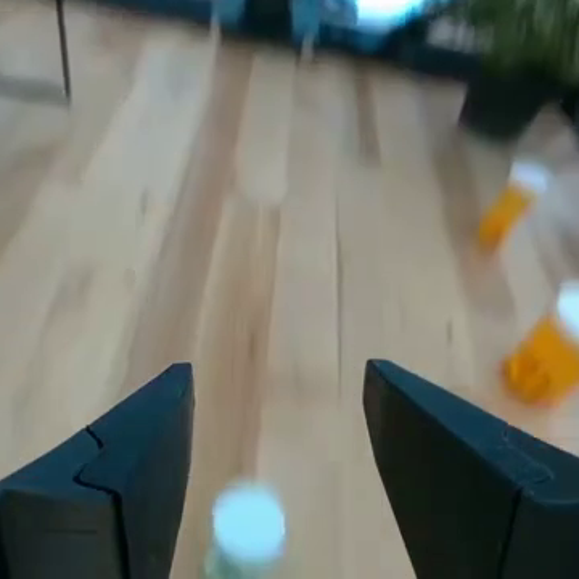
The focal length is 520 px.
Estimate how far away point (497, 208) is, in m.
0.406
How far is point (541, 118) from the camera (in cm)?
59.2
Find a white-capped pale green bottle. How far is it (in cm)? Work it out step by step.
Location: (246, 523)
Opposite edges: (213, 529), (285, 529)
Apparent size = 285 − 213 = 72 px
True size ≈ 2.6 cm
Depth = focal length × true size / apparent size = 520 × 2.6 / 72 = 18.8 cm
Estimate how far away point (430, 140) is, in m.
0.516
